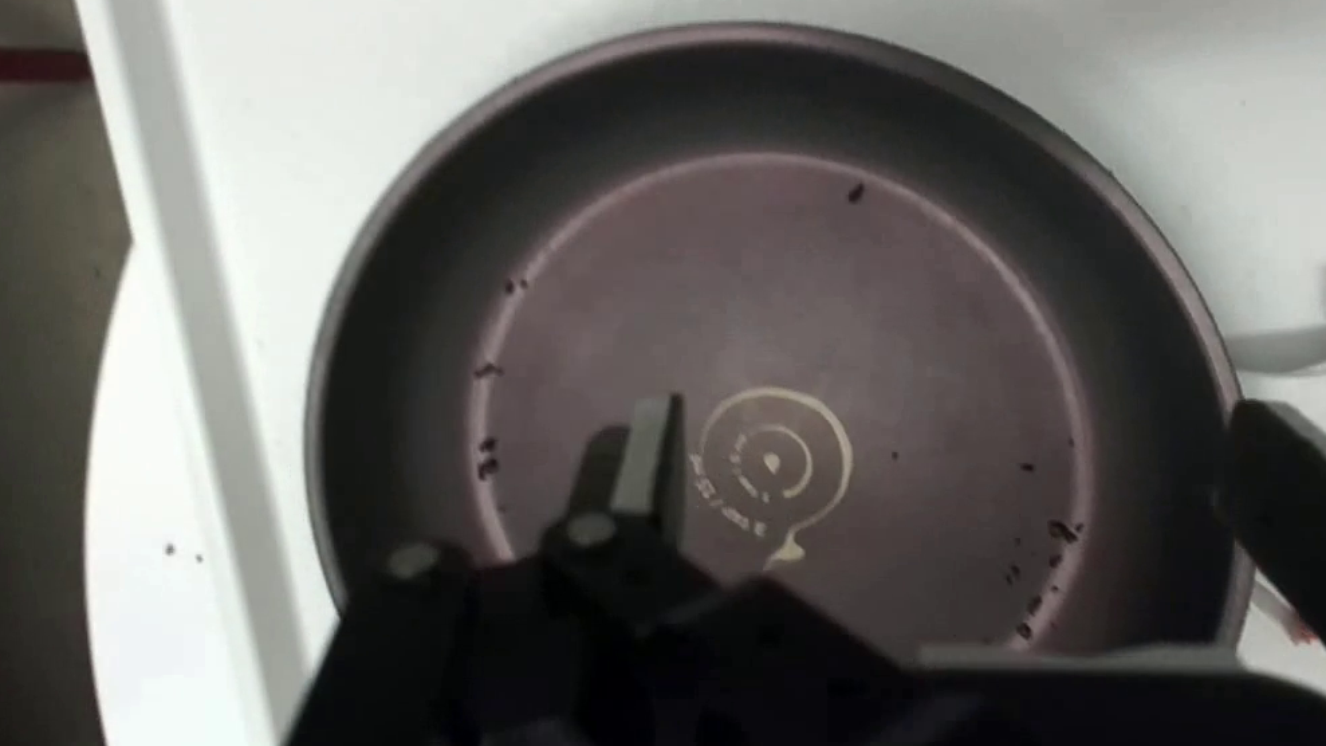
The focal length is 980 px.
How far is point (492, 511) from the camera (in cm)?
40.0
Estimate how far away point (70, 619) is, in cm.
139.0
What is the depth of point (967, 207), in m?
0.342
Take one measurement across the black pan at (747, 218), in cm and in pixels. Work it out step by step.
Actual size ≈ 29.4 cm
Edge pixels: (335, 288), (1233, 379)
Apparent size = √((1233 - 335)² + (379 - 288)²) = 903 px
